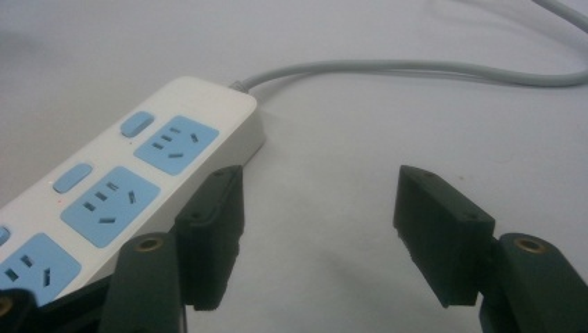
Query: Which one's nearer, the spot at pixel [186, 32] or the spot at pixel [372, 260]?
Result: spot at pixel [372, 260]
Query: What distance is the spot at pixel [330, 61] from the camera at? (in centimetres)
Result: 23
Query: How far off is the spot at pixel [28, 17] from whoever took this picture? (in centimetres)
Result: 36
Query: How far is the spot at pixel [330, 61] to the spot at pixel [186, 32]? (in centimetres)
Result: 16
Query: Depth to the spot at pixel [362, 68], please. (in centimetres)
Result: 23
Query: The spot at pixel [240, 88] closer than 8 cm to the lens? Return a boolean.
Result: False
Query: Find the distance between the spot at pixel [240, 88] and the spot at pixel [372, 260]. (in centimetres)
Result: 13
